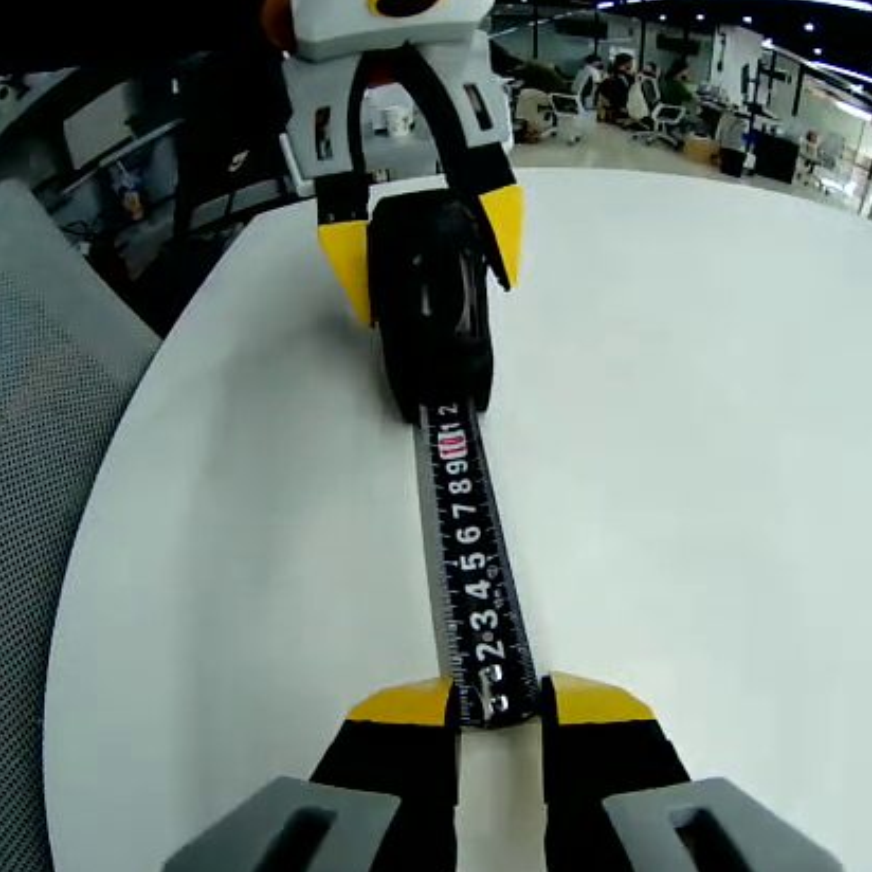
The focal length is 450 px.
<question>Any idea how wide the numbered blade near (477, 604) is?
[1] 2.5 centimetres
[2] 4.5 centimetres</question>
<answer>[1] 2.5 centimetres</answer>
